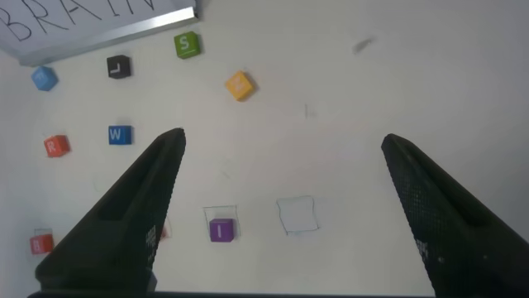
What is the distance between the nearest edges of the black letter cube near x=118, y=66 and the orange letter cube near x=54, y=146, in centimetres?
Roughly 13.9 cm.

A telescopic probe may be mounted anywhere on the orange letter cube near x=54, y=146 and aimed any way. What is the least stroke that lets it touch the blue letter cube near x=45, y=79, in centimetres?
Roughly 7.9 cm.

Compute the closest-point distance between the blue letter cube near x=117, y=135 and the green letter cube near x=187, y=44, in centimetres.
Roughly 13.3 cm.

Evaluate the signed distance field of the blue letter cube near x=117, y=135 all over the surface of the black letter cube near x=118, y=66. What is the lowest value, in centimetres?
Roughly 7.3 cm.

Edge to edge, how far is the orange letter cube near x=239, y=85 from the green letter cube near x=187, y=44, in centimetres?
Roughly 6.2 cm.

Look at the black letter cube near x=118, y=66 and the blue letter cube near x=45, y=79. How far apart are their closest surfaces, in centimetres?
Roughly 11.7 cm.

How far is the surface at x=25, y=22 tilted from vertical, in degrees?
Roughly 30°.

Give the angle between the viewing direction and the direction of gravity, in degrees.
Roughly 14°.

